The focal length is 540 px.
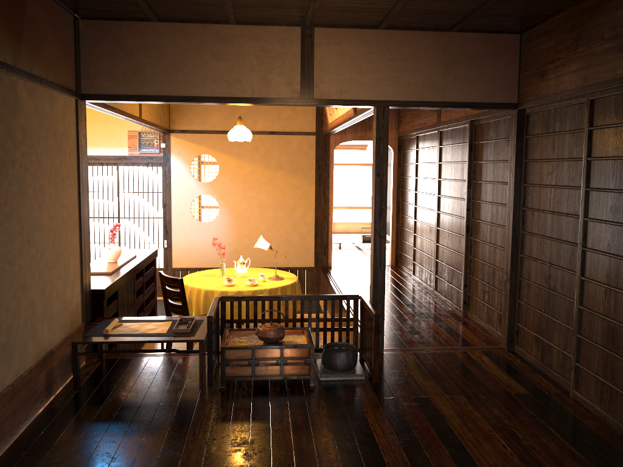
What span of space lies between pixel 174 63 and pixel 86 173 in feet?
3.58

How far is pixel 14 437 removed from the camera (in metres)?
2.98

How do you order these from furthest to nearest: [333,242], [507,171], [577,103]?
[333,242] > [507,171] > [577,103]

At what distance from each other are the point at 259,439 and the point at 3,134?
7.09 ft

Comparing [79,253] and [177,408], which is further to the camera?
[79,253]

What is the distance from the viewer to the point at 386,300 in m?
6.24

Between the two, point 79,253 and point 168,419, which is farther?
point 79,253

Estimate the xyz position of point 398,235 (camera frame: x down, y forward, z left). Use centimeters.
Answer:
(27, 835, -135)

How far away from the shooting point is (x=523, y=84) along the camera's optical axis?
4.27m

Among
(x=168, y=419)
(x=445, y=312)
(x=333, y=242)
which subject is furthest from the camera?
(x=333, y=242)

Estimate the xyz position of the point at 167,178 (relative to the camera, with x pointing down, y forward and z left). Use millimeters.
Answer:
(-582, 7959, 2123)

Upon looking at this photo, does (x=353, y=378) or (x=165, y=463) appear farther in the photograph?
(x=353, y=378)

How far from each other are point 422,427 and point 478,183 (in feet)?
9.32

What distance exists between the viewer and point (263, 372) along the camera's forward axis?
3717mm

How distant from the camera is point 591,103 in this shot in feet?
11.2

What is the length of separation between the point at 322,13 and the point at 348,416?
2.72 m

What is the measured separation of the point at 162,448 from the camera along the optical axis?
290 centimetres

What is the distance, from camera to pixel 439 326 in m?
5.22

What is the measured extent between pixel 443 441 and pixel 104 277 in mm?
3180

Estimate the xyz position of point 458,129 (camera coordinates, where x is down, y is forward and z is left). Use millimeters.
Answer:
(-946, 5751, -1567)

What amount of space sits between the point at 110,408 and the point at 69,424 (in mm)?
268

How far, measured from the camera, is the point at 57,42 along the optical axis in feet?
11.9

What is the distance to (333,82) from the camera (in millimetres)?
4210
